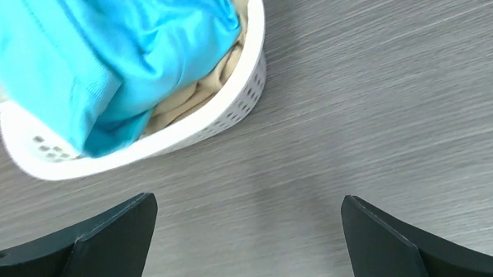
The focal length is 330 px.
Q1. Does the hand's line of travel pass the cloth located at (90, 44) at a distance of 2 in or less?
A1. no

